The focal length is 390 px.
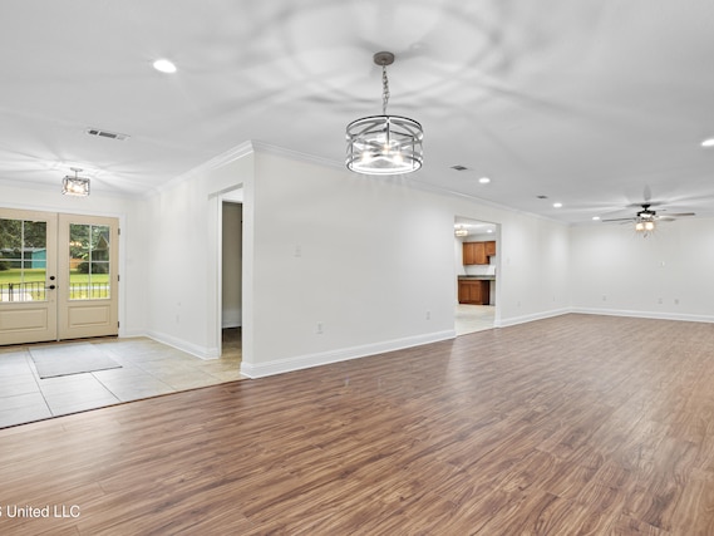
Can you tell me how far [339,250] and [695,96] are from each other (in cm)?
385

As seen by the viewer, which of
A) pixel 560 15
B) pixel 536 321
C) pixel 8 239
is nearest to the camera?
pixel 560 15

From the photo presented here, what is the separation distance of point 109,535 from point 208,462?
708 millimetres

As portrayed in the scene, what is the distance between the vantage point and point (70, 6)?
2.16 meters

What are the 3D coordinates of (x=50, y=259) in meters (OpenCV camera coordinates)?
(-5.05, -0.15, 6.67)

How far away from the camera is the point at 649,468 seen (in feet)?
7.81

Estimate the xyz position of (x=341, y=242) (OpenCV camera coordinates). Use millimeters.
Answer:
(-195, -338, 5269)

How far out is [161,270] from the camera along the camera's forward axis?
22.1 ft

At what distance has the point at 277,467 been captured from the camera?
2.47 m

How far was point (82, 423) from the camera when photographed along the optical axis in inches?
126

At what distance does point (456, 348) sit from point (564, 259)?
22.1 ft

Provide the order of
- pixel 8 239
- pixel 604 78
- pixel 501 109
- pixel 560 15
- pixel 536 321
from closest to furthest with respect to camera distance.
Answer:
pixel 560 15 < pixel 604 78 < pixel 501 109 < pixel 8 239 < pixel 536 321

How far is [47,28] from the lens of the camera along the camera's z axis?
2346mm

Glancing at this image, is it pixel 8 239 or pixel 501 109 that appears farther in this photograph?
pixel 8 239

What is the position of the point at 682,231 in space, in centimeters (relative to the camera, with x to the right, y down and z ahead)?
(817, -92, 953)

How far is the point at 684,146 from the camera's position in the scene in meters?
4.23

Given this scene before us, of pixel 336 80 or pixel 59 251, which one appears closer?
pixel 336 80

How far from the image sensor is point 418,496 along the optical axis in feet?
7.01

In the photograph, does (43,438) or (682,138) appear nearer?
(43,438)

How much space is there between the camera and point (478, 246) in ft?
45.2

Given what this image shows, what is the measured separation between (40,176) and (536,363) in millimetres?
7524

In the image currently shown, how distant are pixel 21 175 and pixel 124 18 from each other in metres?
5.05

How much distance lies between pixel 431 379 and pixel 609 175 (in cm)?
403
